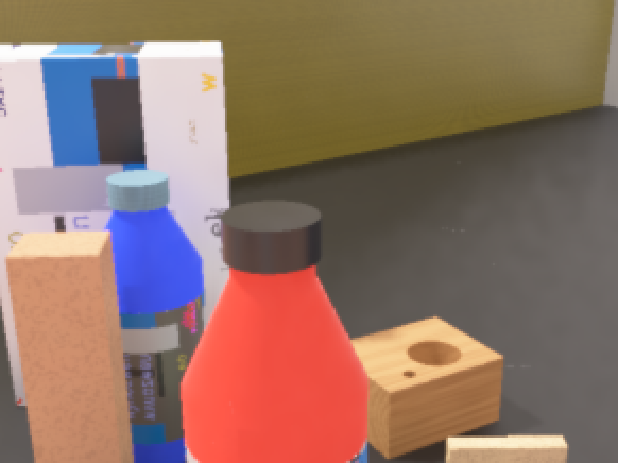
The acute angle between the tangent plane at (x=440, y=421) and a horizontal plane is 90 deg.
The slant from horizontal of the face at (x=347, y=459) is 90 deg.
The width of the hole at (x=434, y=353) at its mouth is 0.031 meters.
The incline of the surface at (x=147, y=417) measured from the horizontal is 90 deg.
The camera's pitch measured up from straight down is 71 deg.
